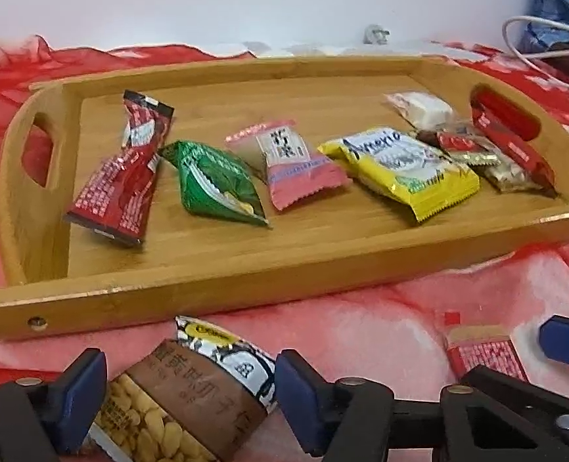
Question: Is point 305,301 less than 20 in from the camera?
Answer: Yes

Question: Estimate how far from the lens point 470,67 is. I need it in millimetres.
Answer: 585 mm

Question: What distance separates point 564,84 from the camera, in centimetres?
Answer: 61.6 cm

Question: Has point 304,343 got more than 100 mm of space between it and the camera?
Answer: Yes

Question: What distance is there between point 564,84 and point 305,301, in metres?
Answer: 0.623 m

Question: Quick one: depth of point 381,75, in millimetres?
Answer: 441 mm

